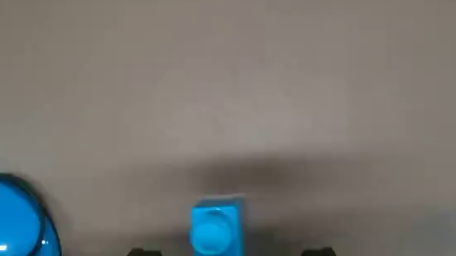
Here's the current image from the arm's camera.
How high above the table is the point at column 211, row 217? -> It's 5.2 cm up.
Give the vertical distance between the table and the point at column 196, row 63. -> Its height is 0.0 cm.
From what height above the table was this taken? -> It's 25.7 cm up.
